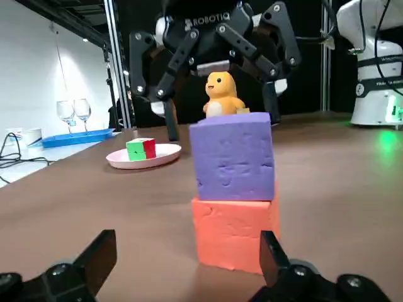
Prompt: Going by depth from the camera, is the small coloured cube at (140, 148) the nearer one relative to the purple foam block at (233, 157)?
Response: Nope.

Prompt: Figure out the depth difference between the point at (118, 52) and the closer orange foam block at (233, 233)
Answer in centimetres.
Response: 113.7

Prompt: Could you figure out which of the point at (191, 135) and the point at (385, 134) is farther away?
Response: point at (385, 134)

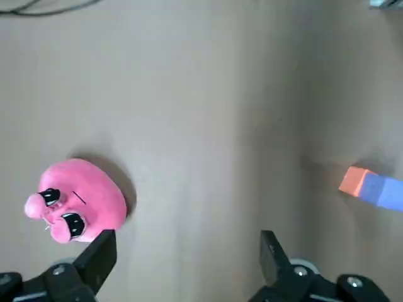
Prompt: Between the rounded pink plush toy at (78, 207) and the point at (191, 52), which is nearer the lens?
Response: rounded pink plush toy at (78, 207)

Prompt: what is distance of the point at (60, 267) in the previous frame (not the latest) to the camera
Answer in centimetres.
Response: 9.7

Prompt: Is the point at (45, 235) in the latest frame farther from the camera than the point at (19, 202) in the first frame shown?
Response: Yep.

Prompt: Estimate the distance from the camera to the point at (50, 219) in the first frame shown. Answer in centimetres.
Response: 33.0

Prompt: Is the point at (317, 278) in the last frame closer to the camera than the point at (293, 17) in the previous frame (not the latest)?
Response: Yep.

